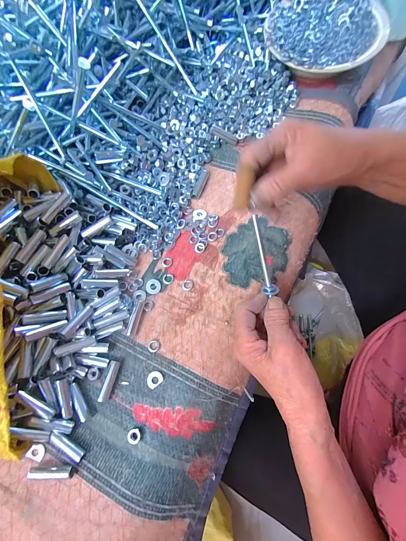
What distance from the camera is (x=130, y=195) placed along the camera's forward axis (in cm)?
34.3

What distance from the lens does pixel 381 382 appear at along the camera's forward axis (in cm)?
27.8

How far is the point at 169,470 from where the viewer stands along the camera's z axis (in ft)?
0.784

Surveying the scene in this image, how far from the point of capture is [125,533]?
0.212 m

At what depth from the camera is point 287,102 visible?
407 mm

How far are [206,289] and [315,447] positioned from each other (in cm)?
18.6

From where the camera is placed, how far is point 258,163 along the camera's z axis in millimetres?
246

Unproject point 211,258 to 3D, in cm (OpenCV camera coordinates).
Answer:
(1.0, -1.4, 32.6)

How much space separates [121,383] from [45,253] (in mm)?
171

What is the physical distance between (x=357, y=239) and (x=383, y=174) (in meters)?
0.256

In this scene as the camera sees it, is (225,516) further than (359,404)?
Yes

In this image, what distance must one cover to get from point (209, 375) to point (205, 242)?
0.165 meters

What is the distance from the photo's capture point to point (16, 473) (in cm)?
23.2

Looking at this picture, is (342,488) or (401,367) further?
(401,367)

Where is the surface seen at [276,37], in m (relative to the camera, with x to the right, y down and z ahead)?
(0.106, -0.337, 0.394)

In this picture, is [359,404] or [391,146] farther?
[359,404]

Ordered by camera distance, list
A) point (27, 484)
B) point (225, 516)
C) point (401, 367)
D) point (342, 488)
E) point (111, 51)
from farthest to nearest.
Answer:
point (225, 516)
point (111, 51)
point (401, 367)
point (27, 484)
point (342, 488)

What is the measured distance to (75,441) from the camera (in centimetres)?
24.3

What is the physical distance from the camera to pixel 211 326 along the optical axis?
0.944 feet

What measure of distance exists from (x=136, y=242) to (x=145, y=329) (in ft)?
0.386

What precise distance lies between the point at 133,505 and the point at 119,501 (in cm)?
1.4

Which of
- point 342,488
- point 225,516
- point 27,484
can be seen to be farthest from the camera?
point 225,516

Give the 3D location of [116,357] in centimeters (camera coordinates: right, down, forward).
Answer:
(-10.1, 10.1, 28.1)
